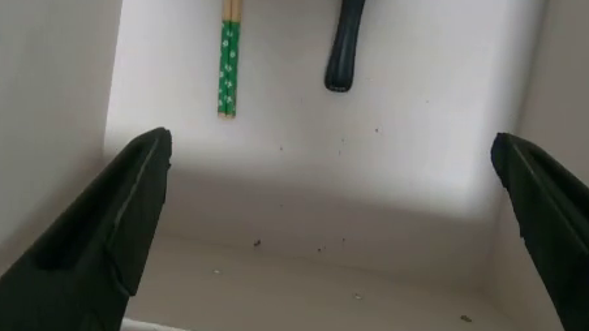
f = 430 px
Prompt: Tell me how far into the scene the spot at (468, 43) sits, measured from the camera. Report lengths in cm.
Response: 33.4 cm

Prompt: Tell me how far into the scene the spot at (458, 132) sits, measured from the camera. Report lengths in cm.
Response: 33.9 cm

Prompt: Tell me how far into the scene the spot at (214, 17) sits, measured from the camera. Report lengths in cm.
Response: 32.8 cm

Prompt: Tell me how far into the scene the spot at (103, 16) sits, measured from the camera. Report lengths in cm.
Response: 30.4 cm

Prompt: Tell me how far into the scene the spot at (364, 214) sits, measured from the camera. Report lengths in cm.
Response: 34.5 cm

Prompt: Tell me how far into the scene the spot at (175, 181) sits, measured from the camera. Report lengths in cm.
Response: 34.2 cm

